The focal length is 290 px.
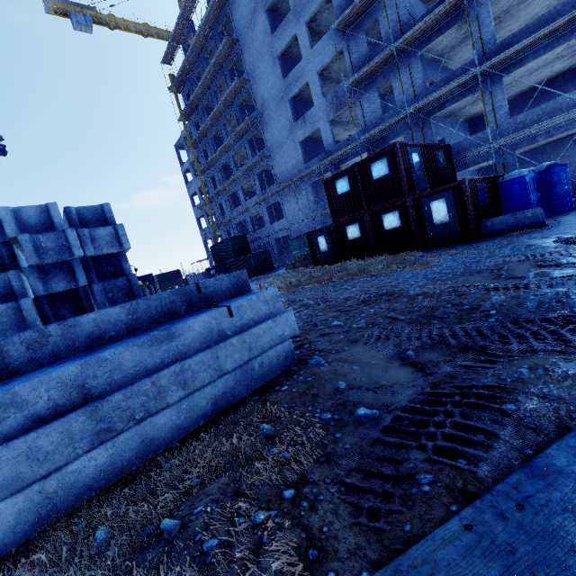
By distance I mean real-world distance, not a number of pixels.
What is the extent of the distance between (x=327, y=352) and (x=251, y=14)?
36.8 meters

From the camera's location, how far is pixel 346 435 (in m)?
2.50

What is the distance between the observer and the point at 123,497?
2.39 m

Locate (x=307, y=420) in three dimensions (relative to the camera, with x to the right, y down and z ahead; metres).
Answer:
(0.19, 1.29, 2.79)

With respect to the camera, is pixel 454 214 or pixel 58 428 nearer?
pixel 58 428

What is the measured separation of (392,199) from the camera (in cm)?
1429

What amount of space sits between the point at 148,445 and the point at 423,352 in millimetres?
3302

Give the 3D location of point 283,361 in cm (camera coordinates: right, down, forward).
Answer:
(-6, 104, 408)

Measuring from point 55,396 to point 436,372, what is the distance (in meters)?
3.59

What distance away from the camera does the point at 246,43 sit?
97.8 ft

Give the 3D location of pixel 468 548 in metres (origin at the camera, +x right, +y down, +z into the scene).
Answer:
(0.84, 1.21, 1.34)

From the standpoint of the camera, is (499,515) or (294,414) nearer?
(499,515)

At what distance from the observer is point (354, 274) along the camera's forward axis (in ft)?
37.3

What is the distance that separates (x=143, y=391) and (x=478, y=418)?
2960mm

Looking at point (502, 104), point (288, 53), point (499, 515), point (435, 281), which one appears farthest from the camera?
point (288, 53)

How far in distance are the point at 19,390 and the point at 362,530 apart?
8.81ft

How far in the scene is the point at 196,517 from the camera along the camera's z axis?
1775 millimetres

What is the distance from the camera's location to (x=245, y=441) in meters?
2.55

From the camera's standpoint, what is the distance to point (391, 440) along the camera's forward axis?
2.23 metres

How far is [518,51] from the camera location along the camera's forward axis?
1469 cm

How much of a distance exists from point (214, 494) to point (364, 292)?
6520 millimetres

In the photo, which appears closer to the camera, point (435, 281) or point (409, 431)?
point (409, 431)

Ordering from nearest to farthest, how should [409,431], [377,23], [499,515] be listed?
1. [499,515]
2. [409,431]
3. [377,23]
